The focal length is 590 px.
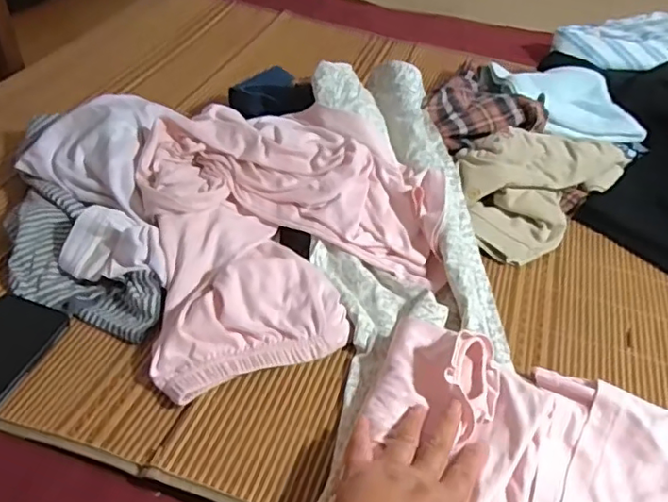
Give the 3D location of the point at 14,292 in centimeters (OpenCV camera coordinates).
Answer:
(-32.0, 4.2, 59.1)

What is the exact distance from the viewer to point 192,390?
1.704 feet

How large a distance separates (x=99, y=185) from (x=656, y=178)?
29.11 inches

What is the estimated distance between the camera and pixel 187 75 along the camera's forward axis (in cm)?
100.2

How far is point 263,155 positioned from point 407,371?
0.32m

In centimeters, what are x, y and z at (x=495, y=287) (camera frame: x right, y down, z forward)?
(18.5, 4.2, 67.4)

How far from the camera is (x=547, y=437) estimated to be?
508 millimetres

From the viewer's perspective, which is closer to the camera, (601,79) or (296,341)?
(296,341)

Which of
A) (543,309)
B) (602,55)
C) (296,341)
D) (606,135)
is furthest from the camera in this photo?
(602,55)

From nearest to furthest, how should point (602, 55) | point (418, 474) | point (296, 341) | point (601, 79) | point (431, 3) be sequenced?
1. point (418, 474)
2. point (296, 341)
3. point (601, 79)
4. point (602, 55)
5. point (431, 3)

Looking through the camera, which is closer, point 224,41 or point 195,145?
point 195,145

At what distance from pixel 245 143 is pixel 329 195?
0.12 m

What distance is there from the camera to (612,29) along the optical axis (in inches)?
44.13

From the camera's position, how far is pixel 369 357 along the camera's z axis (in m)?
0.57

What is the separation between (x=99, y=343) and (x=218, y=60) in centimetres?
63.8

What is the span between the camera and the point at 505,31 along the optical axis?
4.169 ft

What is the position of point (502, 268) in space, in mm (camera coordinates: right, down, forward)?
(199, 21, 696)

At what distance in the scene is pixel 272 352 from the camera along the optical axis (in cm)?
56.9

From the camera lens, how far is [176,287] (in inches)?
23.63

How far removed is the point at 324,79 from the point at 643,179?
46.9 cm

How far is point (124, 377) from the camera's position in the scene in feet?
1.76

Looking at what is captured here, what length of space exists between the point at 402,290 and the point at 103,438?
1.084 ft
